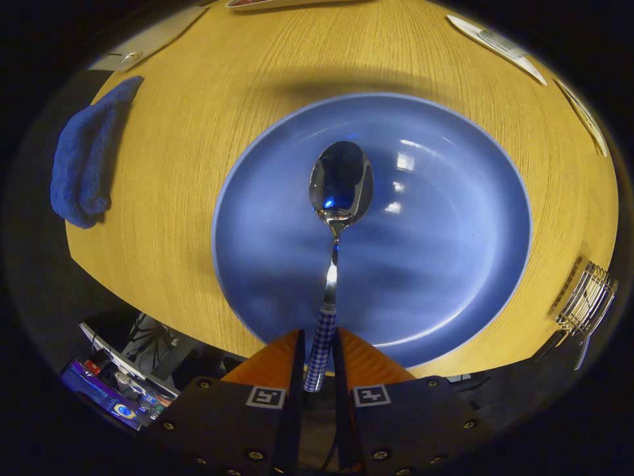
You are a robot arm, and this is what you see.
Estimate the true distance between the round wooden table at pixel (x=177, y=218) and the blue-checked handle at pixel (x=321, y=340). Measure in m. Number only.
0.161
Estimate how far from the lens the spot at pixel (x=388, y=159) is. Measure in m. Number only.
0.121
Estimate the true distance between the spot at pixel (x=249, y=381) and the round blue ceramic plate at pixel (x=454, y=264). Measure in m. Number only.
0.155
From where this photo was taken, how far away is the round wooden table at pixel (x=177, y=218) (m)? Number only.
0.161
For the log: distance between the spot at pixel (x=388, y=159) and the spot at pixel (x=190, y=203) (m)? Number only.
0.154
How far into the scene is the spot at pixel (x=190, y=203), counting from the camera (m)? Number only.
0.155
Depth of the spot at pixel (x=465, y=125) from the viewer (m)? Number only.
0.086
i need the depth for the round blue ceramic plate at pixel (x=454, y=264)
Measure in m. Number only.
0.136
